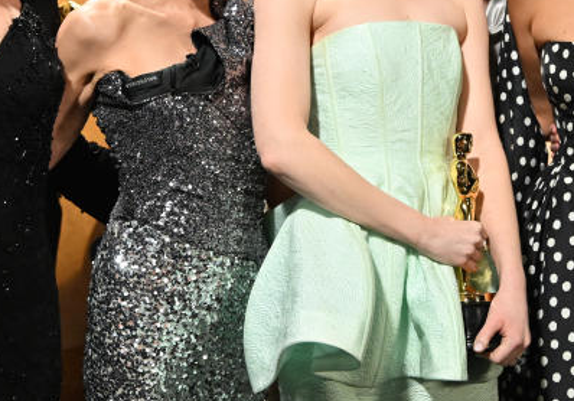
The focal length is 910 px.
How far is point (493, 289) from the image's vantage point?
176 cm

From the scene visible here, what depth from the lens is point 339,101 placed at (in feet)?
5.61

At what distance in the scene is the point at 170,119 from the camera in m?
1.86

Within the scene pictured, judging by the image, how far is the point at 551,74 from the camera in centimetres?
199

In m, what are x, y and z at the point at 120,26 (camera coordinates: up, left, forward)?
(0.37, 0.35, 1.92)

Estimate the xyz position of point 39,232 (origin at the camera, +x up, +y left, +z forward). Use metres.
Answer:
(-0.06, 0.47, 1.79)

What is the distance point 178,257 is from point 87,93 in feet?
1.33

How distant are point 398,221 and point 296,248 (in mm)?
202

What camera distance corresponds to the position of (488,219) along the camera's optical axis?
1.78 m

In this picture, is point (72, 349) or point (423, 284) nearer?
point (423, 284)

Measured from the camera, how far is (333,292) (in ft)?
5.27

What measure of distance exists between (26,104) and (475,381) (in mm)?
988

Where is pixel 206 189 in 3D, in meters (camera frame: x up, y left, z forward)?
(0.02, 0.16, 1.88)

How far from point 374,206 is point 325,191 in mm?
92

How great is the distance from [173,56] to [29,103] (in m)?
0.34

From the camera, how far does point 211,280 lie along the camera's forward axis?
188 cm

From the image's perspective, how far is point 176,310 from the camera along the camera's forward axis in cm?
186

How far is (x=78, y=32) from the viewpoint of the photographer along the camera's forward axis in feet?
6.24

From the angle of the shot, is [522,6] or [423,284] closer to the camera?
[423,284]

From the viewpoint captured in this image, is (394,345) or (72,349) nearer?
(394,345)

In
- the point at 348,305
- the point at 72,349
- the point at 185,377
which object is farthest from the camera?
the point at 72,349

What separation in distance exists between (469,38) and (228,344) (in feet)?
2.62

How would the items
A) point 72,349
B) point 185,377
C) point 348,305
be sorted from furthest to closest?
point 72,349 → point 185,377 → point 348,305
